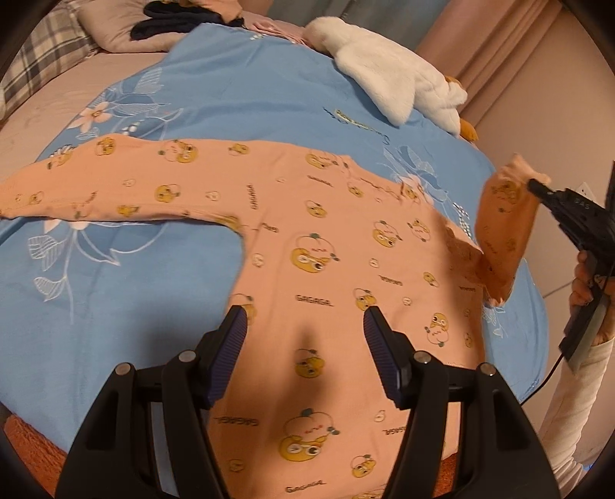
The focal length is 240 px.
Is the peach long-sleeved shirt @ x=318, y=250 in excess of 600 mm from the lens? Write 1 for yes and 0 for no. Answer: 0
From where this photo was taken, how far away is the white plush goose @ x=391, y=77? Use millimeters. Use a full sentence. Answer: The white plush goose @ x=391, y=77 appears at a camera distance of 457 mm.
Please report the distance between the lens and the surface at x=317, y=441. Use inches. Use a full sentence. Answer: From where the picture was taken, the surface at x=317, y=441 is about 5.4 in away.
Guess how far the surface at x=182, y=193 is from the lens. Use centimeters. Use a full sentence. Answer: The surface at x=182, y=193 sits 20.4 cm from the camera.
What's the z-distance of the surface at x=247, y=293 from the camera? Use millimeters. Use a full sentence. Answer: Seen from the camera, the surface at x=247, y=293 lies at a depth of 178 mm.
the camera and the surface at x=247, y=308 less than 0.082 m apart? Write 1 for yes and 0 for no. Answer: 0
